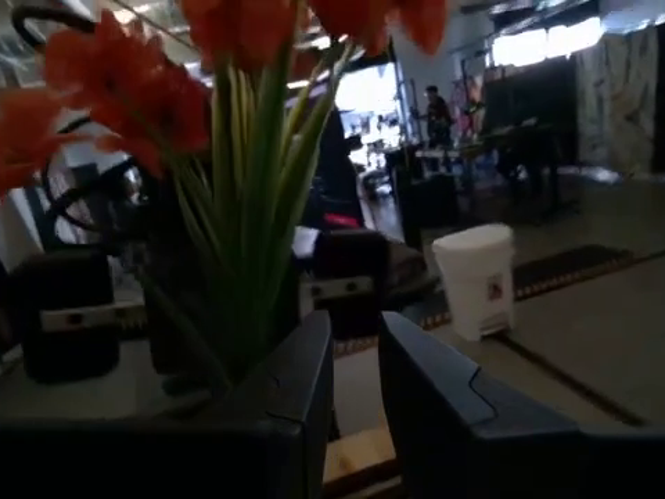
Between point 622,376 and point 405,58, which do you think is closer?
point 622,376

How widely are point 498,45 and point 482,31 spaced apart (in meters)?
0.210

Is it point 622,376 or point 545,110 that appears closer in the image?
point 622,376

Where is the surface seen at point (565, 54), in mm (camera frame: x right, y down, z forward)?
(2412, -2017, 4780)

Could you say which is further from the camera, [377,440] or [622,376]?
[622,376]

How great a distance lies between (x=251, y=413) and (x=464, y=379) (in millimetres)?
34

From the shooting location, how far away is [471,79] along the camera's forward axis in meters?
4.747

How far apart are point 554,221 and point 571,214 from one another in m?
0.244

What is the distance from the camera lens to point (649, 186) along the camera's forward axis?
4.567 meters

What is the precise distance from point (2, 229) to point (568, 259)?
4630mm

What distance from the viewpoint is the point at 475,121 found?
4.670m

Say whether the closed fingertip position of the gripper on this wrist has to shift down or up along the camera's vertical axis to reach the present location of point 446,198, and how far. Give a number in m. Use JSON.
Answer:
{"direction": "up", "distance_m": 0.509}

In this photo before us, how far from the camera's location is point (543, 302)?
2.924 m

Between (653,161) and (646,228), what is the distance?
1.374m

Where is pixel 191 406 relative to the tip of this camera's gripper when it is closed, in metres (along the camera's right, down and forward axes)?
(-0.307, 0.316, 0.844)

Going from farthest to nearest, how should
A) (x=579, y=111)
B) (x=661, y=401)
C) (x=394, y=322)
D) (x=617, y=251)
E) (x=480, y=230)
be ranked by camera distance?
(x=579, y=111), (x=617, y=251), (x=480, y=230), (x=661, y=401), (x=394, y=322)

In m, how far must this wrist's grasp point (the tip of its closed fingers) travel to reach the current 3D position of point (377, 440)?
0.768

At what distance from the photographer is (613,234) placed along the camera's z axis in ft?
12.003

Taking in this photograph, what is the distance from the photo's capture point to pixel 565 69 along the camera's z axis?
15.411 feet

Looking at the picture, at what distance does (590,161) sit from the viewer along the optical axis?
503.8cm

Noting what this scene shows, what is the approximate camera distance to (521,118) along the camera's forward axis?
4505 mm

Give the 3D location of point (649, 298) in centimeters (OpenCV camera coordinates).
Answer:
(184.0, 28.6, 270.0)

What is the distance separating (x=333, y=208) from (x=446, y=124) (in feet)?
13.243

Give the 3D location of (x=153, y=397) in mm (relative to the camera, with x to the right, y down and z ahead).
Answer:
(-405, 332, 1004)

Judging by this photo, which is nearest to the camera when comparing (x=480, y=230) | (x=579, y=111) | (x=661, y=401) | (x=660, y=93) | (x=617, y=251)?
(x=661, y=401)

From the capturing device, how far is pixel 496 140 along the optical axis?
174.63 inches

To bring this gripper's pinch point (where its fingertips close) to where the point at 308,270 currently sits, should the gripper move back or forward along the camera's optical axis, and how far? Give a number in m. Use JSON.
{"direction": "forward", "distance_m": 0.145}
